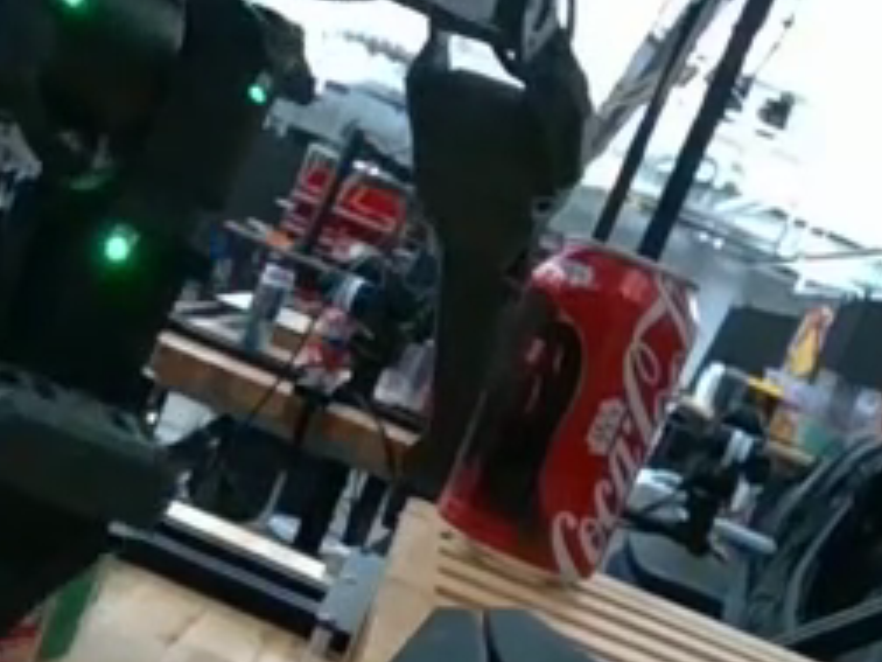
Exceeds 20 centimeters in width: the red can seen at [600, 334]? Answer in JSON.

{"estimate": false}

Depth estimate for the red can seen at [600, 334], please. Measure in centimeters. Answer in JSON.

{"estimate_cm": 45.3}

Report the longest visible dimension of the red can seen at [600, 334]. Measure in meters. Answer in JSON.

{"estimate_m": 0.130}

